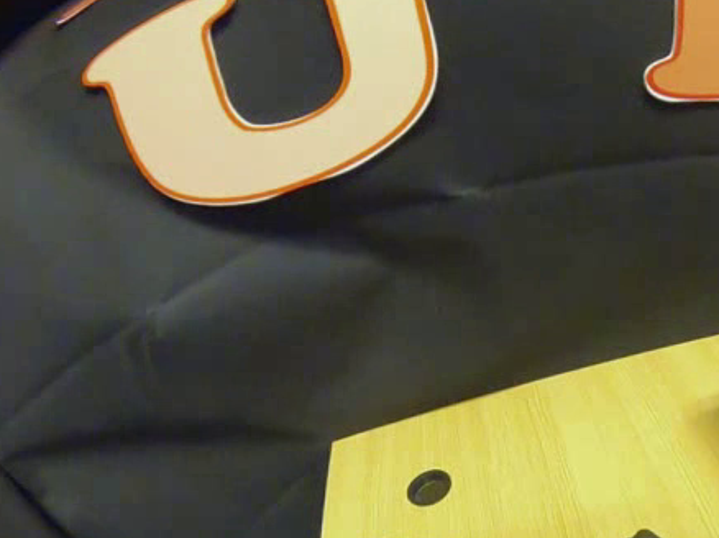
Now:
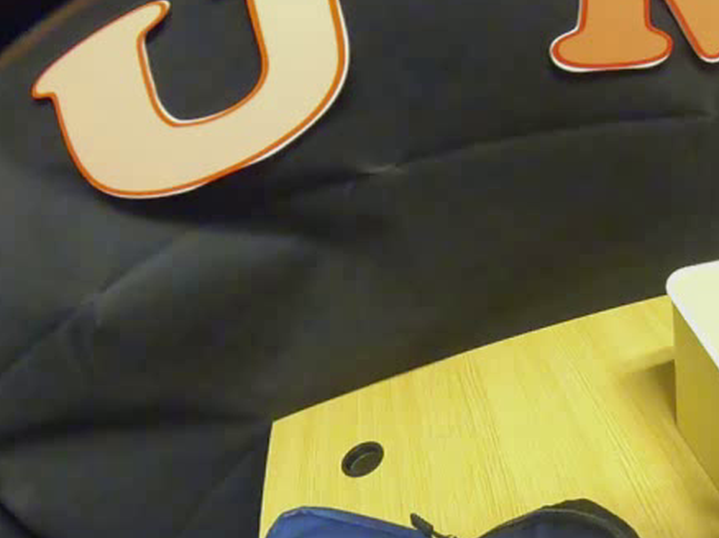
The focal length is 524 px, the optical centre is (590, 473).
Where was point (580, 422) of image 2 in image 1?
[653, 460]
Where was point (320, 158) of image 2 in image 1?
[404, 175]
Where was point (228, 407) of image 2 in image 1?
[290, 427]
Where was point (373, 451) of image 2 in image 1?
[440, 480]
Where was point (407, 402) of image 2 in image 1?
[476, 430]
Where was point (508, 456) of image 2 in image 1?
[583, 491]
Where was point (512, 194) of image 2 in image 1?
[598, 225]
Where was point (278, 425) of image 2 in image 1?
[338, 446]
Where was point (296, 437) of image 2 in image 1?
[358, 460]
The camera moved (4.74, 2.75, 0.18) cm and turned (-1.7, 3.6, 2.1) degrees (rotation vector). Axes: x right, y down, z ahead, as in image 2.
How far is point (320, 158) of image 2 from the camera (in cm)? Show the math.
Same point in image 1: (404, 175)
Lens distortion: too large to triangulate
Depth by eye ≈ 35.1 cm
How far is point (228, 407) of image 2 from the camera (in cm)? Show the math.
Same point in image 1: (290, 427)
Lens distortion: too large to triangulate
Depth by eye ≈ 57.3 cm
